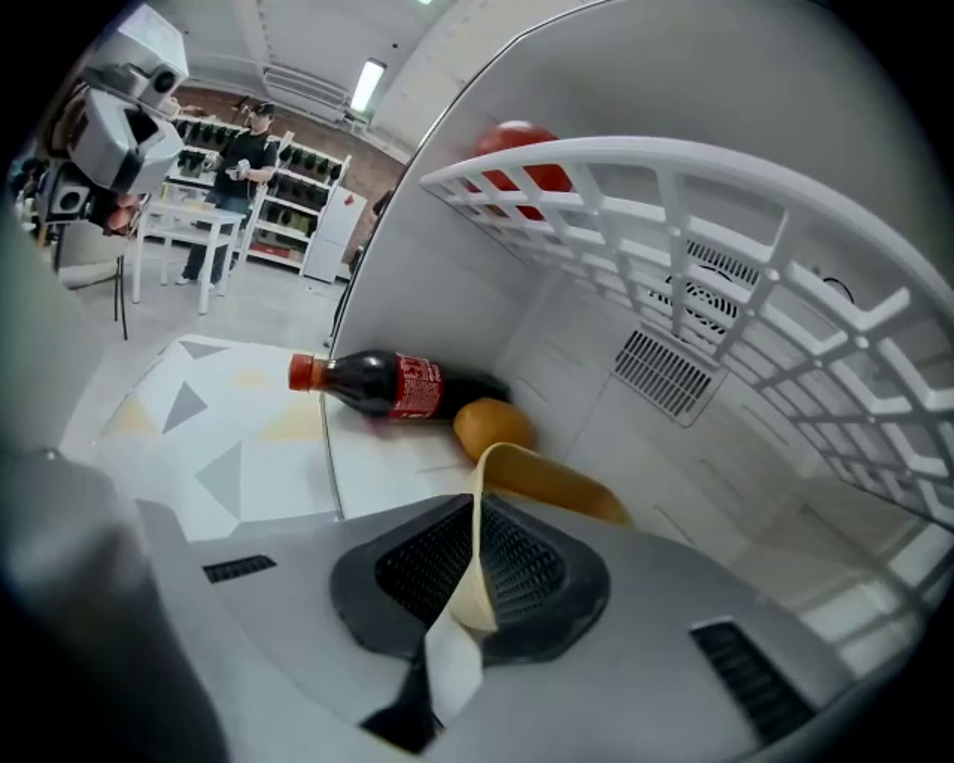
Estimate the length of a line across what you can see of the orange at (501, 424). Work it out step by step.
Actual size ≈ 7.7 cm
Opposite edges: (454, 436), (528, 418)
Size in the image = √((528 - 454)² + (436 - 418)²) = 76 px
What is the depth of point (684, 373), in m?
0.159
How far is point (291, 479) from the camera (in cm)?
16.0
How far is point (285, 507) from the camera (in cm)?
13.8
